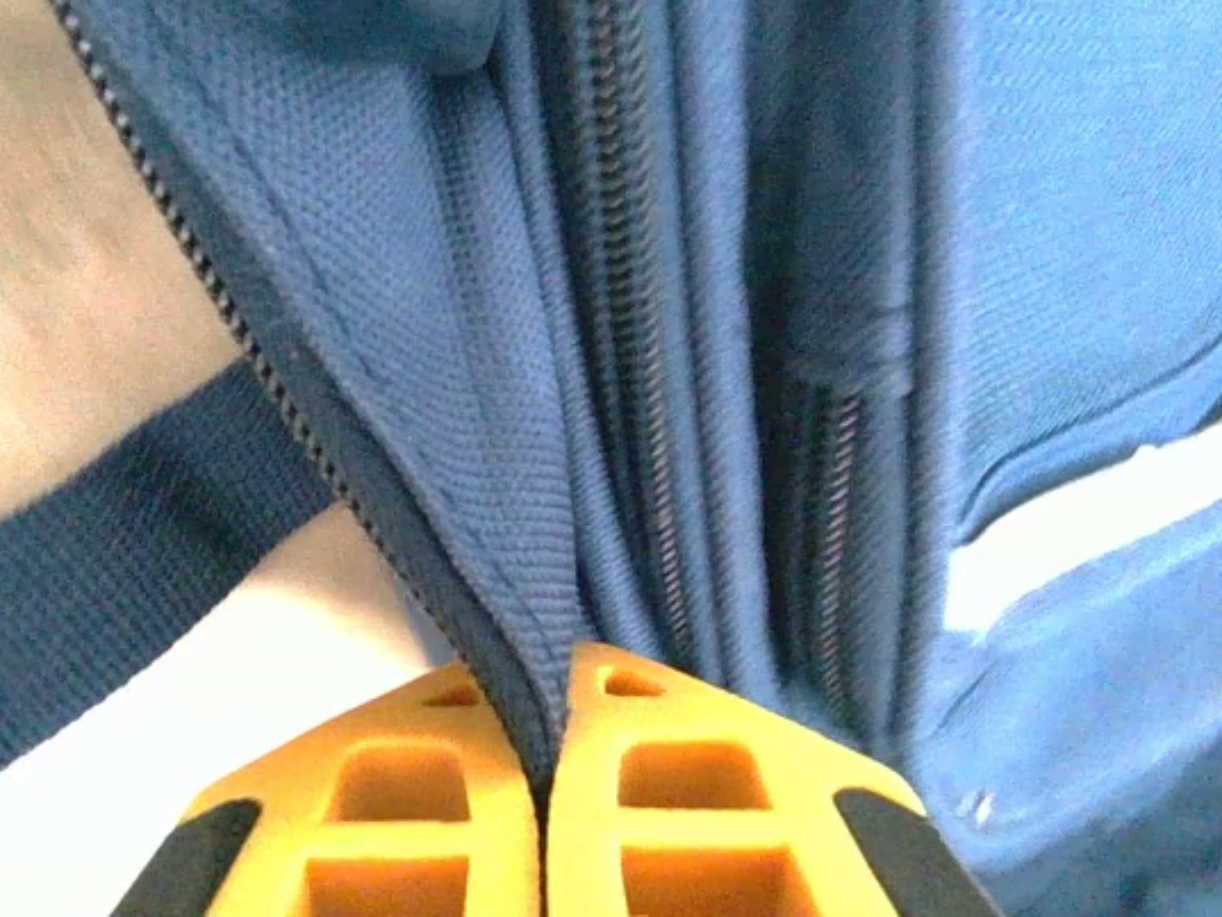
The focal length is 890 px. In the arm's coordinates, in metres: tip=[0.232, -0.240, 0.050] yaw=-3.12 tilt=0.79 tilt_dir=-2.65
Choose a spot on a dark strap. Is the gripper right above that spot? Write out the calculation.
Dark strap: at (19, 622)
Going straight down, the gripper lands at: (362, 593)
Offset right in the image ≈ -0.041 m
Offset up in the image ≈ 0.007 m (measured parallel to the ground, though from here the point appears below the landing spot)
Image right, in the arm's axes = (cos(yaw), sin(yaw)) = (cos(-3.12), sin(-3.12)) = (-1.000, -0.022)
Image up, in the arm's axes = (-sin(yaw), cos(yaw)) = (0.022, -1.000)
Move = offset right · image right + offset up · image up = -0.041 · (-1.000, -0.022) + 0.007 · (0.022, -1.000) = (0.041, -0.006) m
Goal = tip + move = (0.232, -0.240) + (0.041, -0.006) = (0.273, -0.246) m
Length of the move = √(0.041² + (-0.006)²) = 0.041 m
Lined up (within 0.02 m)? 0.041 ≥ 0.02, so no
